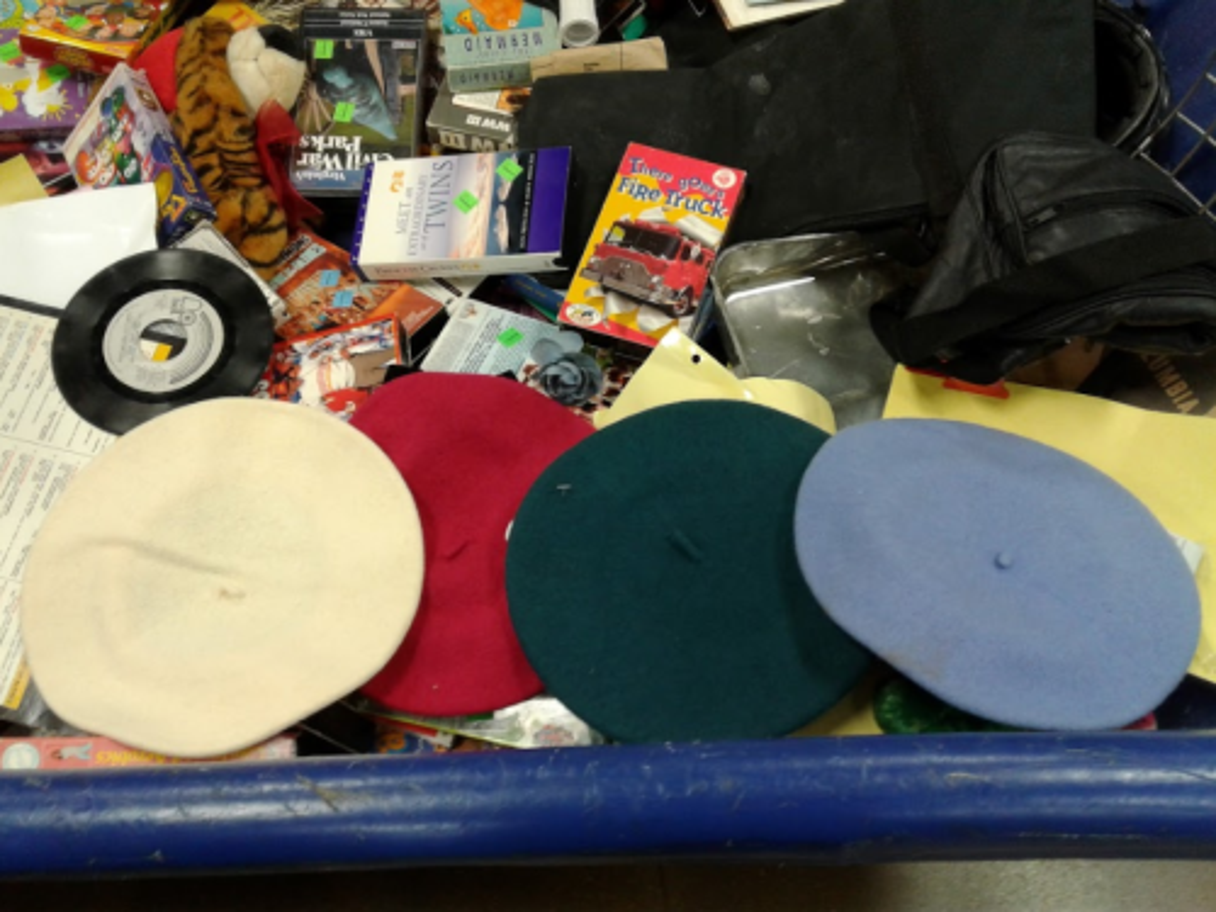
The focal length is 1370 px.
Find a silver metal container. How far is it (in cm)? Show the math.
Position in the image: (811, 317)
Opposite edges: (735, 246), (888, 387)
Size in the image = sqrt((888 - 735)^2 + (387 - 246)^2) = 208 px
Physical size ≈ 16.8 cm
Depth = focal length * physical size / size in the image = 1370 * 16.8 / 208 = 110.7 cm
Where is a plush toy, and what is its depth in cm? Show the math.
Position in the image: (224, 144)
Opposite edges: (188, 23), (266, 276)
Size in the image = sqrt((266 - 188)^2 + (276 - 23)^2) = 265 px
Physical size ≈ 22.3 cm
Depth = focal length * physical size / size in the image = 1370 * 22.3 / 265 = 115.3 cm
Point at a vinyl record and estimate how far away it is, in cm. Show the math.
Position in the image: (161, 336)
Opposite edges: (54, 370), (263, 305)
Size in the image = sqrt((263 - 54)^2 + (370 - 305)^2) = 219 px
Physical size ≈ 17.1 cm
Depth = focal length * physical size / size in the image = 1370 * 17.1 / 219 = 107.0 cm
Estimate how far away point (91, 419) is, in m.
1.03
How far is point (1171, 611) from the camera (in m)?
0.85
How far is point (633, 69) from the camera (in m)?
1.22
